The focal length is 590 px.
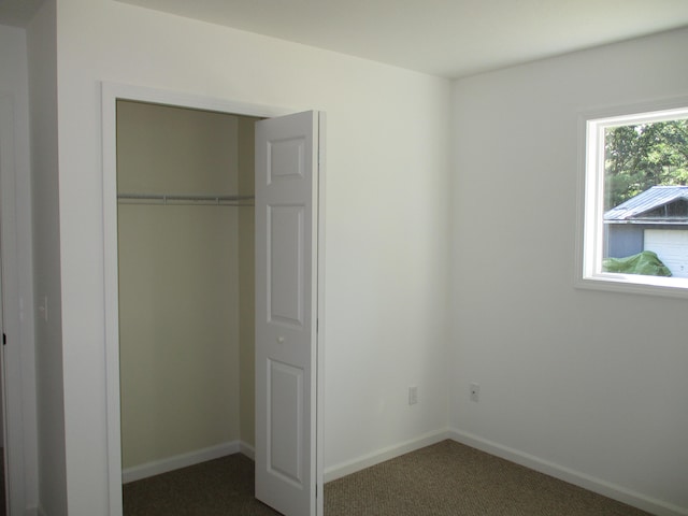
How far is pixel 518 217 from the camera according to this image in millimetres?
3805

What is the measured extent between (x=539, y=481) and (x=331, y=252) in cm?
187

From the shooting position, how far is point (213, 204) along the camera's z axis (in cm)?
393

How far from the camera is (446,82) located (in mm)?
4152

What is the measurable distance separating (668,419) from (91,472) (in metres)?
2.90

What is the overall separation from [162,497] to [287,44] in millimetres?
2658

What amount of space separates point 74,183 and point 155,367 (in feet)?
5.16

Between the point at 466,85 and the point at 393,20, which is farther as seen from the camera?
the point at 466,85

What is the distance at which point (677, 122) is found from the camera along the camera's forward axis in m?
3.20

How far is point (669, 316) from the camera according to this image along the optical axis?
3121 millimetres

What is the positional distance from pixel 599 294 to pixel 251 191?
2.25 meters

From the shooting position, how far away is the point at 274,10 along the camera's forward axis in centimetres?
273

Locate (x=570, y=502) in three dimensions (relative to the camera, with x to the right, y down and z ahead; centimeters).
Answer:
(127, 137, 330)

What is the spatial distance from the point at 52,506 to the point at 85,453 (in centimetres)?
53

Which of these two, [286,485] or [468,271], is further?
[468,271]

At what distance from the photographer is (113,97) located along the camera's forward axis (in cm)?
263

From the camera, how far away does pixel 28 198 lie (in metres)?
3.07

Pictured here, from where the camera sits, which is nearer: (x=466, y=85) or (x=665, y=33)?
(x=665, y=33)

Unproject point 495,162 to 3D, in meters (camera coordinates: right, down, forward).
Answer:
(1.01, -0.63, 3.93)

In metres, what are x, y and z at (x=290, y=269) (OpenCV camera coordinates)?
(-0.27, 0.06, 3.02)

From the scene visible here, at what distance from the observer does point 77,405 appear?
262cm
